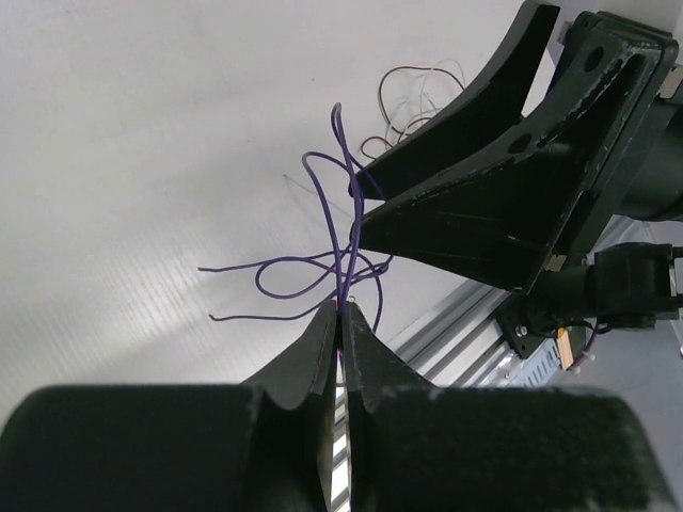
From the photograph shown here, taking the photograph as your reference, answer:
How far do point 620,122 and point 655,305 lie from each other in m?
0.355

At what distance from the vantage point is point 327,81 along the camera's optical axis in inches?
16.13

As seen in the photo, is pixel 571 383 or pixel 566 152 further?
pixel 571 383

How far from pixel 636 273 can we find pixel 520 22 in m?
0.347

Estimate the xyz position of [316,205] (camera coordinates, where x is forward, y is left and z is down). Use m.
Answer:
(0.384, 0.012, -0.056)

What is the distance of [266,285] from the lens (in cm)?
35.4

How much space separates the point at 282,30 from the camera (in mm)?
399

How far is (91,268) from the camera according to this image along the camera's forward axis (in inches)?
11.74

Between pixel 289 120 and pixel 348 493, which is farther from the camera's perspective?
pixel 289 120

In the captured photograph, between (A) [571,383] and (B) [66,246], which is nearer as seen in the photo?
(B) [66,246]

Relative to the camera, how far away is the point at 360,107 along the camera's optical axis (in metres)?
0.419

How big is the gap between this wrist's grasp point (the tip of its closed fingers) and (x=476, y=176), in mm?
77

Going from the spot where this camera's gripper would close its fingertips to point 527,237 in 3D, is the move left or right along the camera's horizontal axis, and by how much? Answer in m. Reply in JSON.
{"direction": "right", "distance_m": 0.082}

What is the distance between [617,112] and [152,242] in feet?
0.975

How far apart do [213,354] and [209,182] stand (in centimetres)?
13.9

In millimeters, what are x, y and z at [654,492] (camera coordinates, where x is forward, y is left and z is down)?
(28, -23, 15)

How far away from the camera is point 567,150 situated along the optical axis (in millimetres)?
142

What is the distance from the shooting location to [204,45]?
1.182ft

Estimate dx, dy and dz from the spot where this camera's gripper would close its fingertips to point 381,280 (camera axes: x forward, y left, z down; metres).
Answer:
(0.261, -0.053, -0.003)

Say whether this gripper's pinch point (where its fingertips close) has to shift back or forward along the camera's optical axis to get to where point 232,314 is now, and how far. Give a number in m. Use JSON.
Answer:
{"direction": "forward", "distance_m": 0.190}

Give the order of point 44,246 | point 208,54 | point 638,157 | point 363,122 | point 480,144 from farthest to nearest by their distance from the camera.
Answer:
point 363,122, point 208,54, point 44,246, point 480,144, point 638,157

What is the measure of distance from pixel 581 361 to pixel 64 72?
2.115 ft

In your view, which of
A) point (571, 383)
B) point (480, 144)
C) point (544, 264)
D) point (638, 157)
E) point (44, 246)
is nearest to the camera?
point (638, 157)

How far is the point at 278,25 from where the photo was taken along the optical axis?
1.307 feet

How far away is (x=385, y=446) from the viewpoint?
0.101 feet

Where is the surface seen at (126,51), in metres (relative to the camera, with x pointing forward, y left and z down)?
(0.330, 0.160, -0.171)

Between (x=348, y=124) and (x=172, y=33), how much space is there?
0.171 metres
